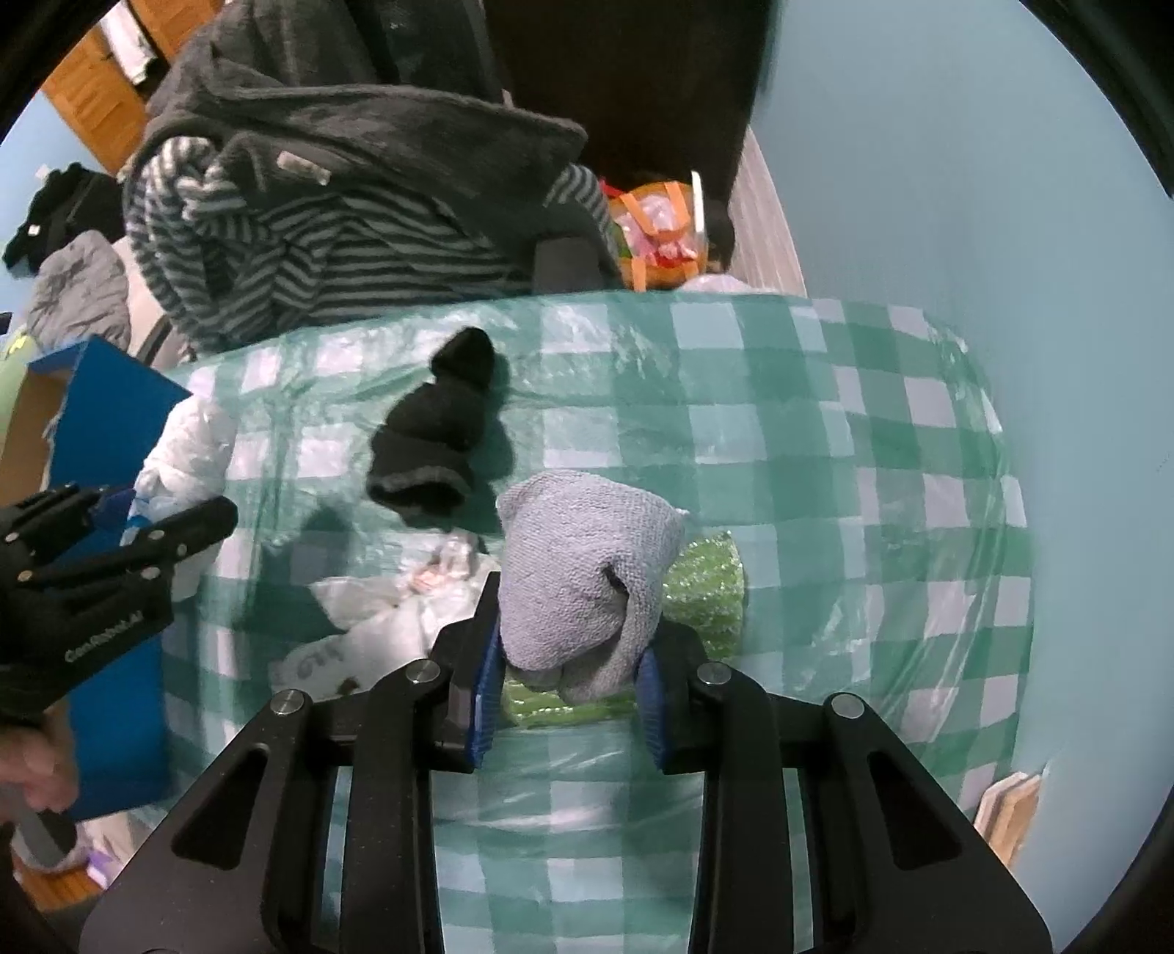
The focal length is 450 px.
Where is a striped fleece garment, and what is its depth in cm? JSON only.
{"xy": [331, 243], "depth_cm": 37.7}
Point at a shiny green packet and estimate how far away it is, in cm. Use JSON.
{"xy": [709, 595], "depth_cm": 17.6}
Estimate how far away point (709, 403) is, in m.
0.211
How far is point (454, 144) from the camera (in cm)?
26.8
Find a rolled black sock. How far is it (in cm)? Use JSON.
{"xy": [441, 434], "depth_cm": 18.3}
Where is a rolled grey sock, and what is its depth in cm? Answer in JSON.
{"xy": [588, 580], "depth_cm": 8.6}
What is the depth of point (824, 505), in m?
0.193
